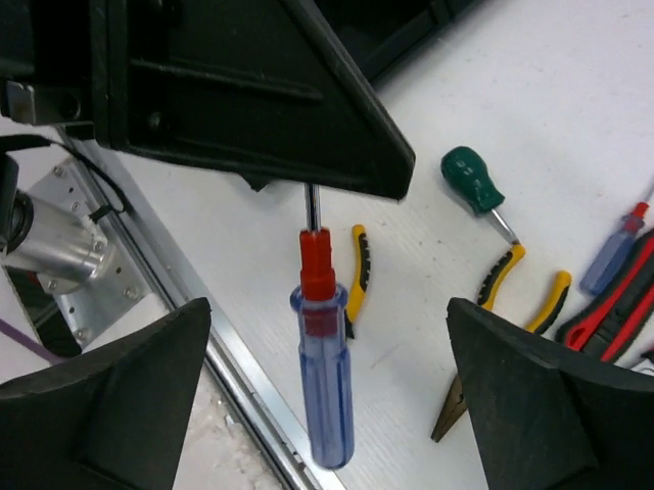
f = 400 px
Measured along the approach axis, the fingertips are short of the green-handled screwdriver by 18.1 centimetres.
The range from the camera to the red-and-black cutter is 28.2 centimetres.
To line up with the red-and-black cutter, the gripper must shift right.
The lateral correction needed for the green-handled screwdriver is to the right.
